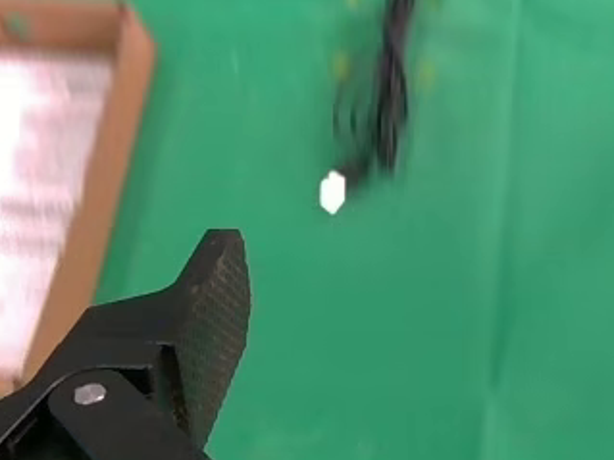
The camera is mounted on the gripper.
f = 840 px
Depth-wise, the surface at x=99, y=31 or the surface at x=432, y=276: which comes first? -> surface at x=432, y=276
Please report the distance between the lens and the surface at x=322, y=447. (Unit: millimeters) -> 448
Distance from camera: which is greater, the surface at x=330, y=133 or the surface at x=534, y=362? -> surface at x=330, y=133
Camera-to-surface at x=555, y=201 range in millimeters? -> 475
